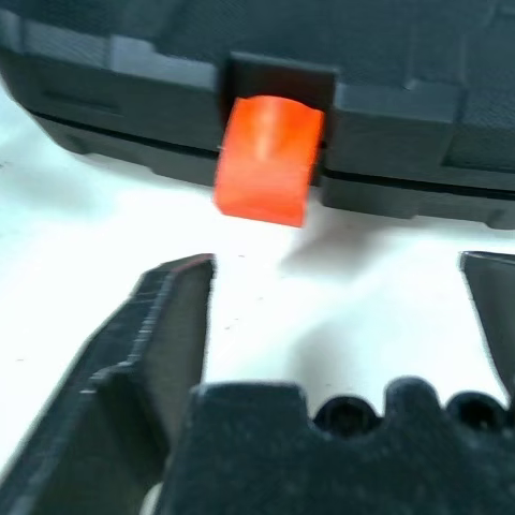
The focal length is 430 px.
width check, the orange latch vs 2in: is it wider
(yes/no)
No.
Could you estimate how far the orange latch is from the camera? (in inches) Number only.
5.2
